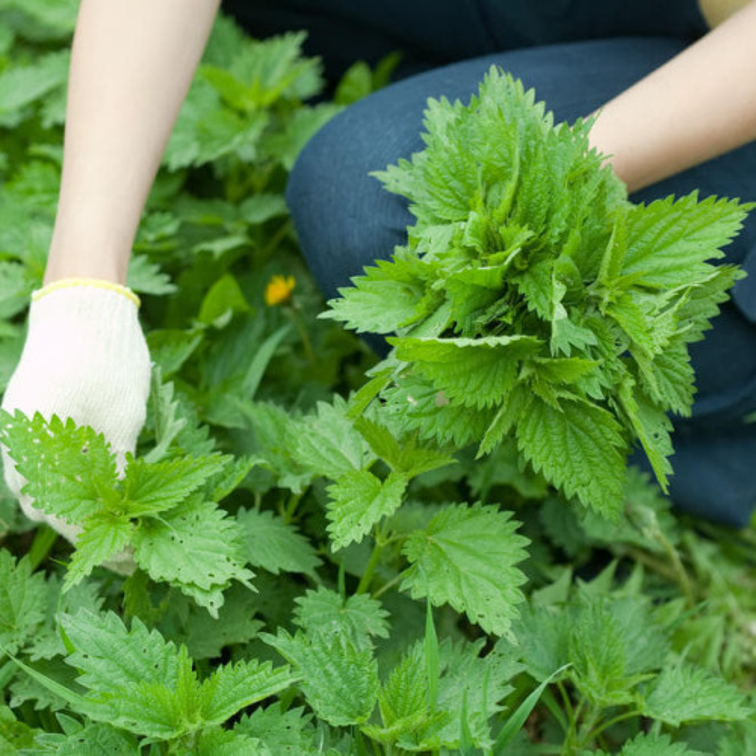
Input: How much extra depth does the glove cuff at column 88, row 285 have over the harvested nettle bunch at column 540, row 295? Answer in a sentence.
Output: The glove cuff at column 88, row 285 is farther from the camera than the harvested nettle bunch at column 540, row 295 by 12.3 cm.
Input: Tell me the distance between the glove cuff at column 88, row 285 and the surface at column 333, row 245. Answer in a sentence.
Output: The straight-line distance between the glove cuff at column 88, row 285 and the surface at column 333, row 245 is 22.6 cm.
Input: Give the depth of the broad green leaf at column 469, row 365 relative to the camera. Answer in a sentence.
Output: Along the camera's viewing axis, the broad green leaf at column 469, row 365 is 81.5 cm out.
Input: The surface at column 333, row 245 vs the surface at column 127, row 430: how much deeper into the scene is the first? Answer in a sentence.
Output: Along the viewing axis, the surface at column 333, row 245 lies beyond the surface at column 127, row 430 by 14.3 cm.
